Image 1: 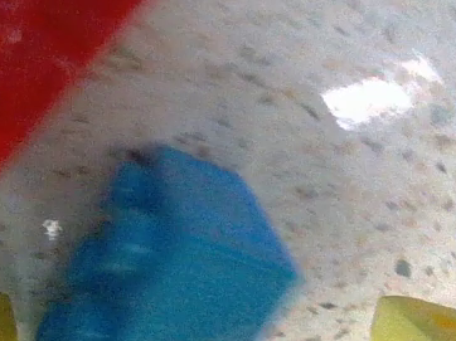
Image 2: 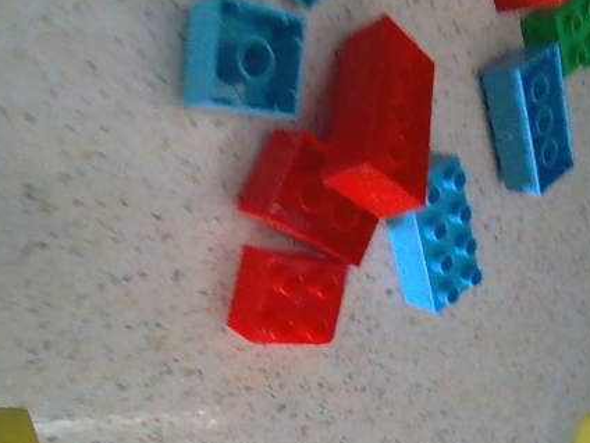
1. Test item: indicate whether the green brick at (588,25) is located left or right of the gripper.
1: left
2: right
2: right
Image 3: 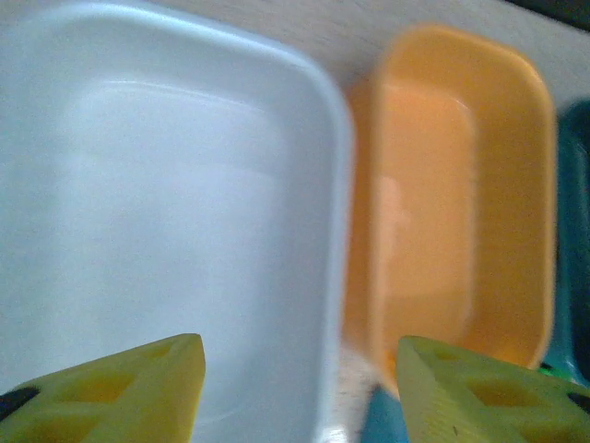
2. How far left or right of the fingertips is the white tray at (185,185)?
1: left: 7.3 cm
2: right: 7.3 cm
1: left: 7.3 cm
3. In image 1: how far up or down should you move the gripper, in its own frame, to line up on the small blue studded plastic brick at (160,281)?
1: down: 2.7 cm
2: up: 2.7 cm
2: up: 2.7 cm
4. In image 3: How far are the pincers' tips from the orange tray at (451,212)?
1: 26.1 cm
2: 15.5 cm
1: 26.1 cm
